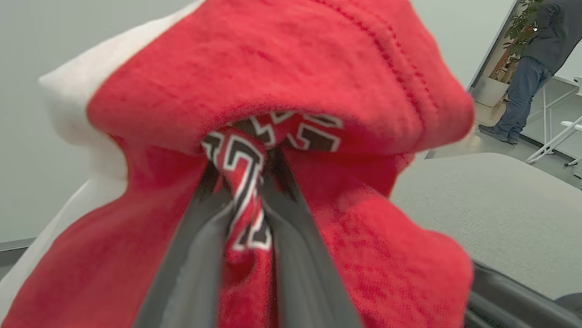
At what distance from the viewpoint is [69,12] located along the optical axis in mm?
427

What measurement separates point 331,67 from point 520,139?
4395mm

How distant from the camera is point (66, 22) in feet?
1.416

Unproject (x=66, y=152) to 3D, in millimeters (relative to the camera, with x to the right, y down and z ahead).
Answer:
(-375, -17, 535)

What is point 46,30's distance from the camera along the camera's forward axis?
0.419 metres

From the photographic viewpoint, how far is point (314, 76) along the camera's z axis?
0.075 m

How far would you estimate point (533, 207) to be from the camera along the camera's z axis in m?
0.805

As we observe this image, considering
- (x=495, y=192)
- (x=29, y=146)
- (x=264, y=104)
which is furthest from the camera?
(x=495, y=192)

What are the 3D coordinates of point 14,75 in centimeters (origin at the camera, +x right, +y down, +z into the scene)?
(-38.7, -12.3, 42.4)

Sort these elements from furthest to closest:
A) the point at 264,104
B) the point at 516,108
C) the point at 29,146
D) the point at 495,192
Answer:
the point at 516,108
the point at 495,192
the point at 29,146
the point at 264,104

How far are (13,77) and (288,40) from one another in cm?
53.0

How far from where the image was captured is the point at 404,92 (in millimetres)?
81

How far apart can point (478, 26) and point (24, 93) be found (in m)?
1.305

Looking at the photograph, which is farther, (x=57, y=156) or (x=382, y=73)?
(x=57, y=156)

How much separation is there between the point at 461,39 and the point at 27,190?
126.9 centimetres

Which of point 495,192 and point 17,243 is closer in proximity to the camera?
point 17,243

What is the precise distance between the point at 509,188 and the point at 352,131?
0.919 meters

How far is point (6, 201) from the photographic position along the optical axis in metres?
0.512

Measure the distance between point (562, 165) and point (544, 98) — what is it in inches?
26.91

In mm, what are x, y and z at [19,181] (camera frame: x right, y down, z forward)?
(-443, 32, 510)

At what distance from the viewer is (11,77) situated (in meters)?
0.423

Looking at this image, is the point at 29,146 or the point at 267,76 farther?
the point at 29,146

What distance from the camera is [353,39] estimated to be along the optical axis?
0.257 feet
